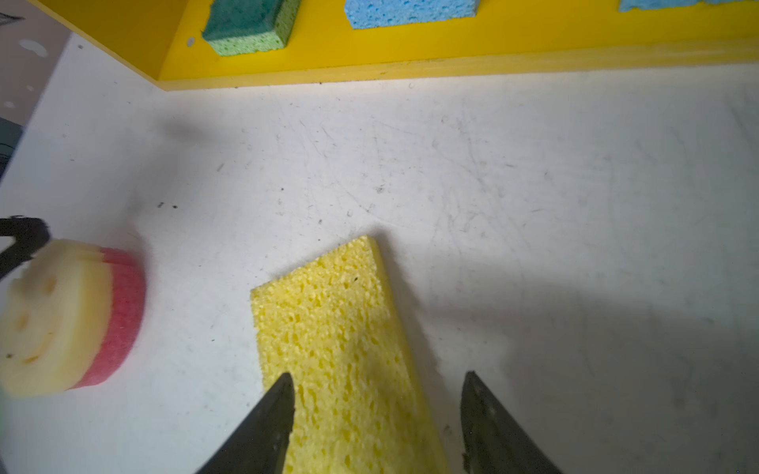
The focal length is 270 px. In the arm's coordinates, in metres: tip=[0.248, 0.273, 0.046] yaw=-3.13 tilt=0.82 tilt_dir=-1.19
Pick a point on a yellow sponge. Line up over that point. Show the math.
Yellow sponge: pixel (328, 323)
Where the gripper would land: (391, 374)
Offset right in the image ≈ -0.032 m
Offset up in the image ≈ 0.019 m
Image right, in the arm's axes = (cos(yaw), sin(yaw)) = (cos(-3.13), sin(-3.13)) = (-1.000, -0.012)
Image up, in the arm's axes = (-sin(yaw), cos(yaw)) = (0.012, -1.000)
Move = offset right × image right + offset up × image up = -0.032 × (-1.000, -0.012) + 0.019 × (0.012, -1.000) = (0.032, -0.019) m
New position = tip + move = (0.248, 0.273) + (0.032, -0.019) = (0.280, 0.254) m
Length of the move = √(0.032² + (-0.019)²) = 0.037 m
Lined up to begin with (within 0.02 m)? 0.037 ≥ 0.02, so no
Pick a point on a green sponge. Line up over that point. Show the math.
Green sponge: pixel (249, 25)
Where the gripper would land: (391, 374)
Offset right in the image ≈ -0.090 m
Offset up in the image ≈ 0.199 m
Image right, in the arm's axes = (cos(yaw), sin(yaw)) = (cos(-3.13), sin(-3.13)) = (-1.000, -0.012)
Image up, in the arm's axes = (-sin(yaw), cos(yaw)) = (0.012, -1.000)
Move = offset right × image right + offset up × image up = -0.090 × (-1.000, -0.012) + 0.199 × (0.012, -1.000) = (0.092, -0.198) m
New position = tip + move = (0.248, 0.273) + (0.092, -0.198) = (0.340, 0.075) m
Length of the move = √(0.092² + (-0.198)²) = 0.218 m
Lined up to begin with (within 0.02 m)? 0.218 ≥ 0.02, so no
